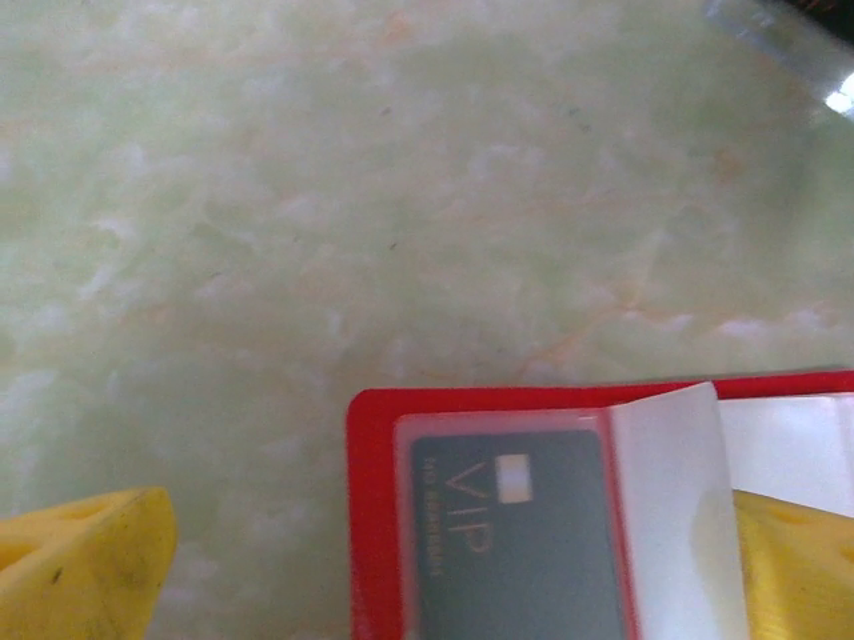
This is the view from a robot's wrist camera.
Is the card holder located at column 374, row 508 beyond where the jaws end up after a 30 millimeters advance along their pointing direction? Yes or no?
no
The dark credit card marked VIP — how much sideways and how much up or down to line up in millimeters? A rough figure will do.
right by 22 millimeters; down by 31 millimeters
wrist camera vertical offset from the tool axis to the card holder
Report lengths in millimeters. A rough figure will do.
down by 26 millimeters
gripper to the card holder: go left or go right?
left
